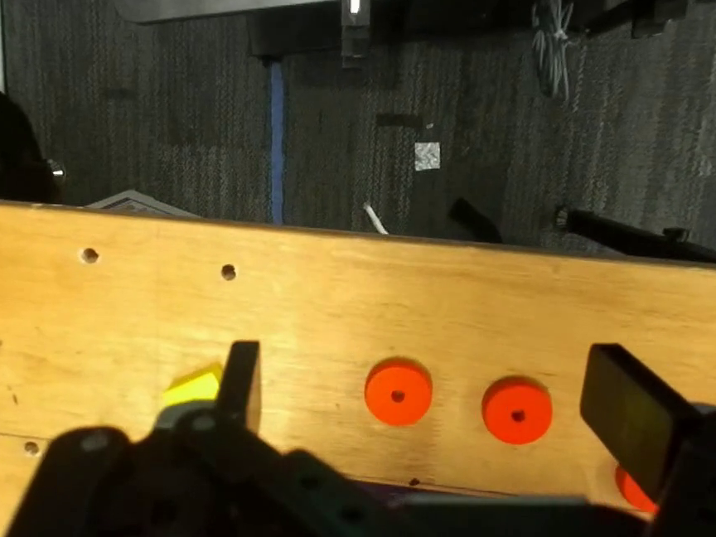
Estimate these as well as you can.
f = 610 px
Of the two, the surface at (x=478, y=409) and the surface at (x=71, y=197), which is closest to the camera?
The surface at (x=478, y=409)

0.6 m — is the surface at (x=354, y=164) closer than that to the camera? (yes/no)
No

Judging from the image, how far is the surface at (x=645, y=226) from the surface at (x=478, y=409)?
0.991 m

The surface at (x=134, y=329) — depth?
0.337 m

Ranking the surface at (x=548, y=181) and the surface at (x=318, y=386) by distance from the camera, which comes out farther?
The surface at (x=548, y=181)

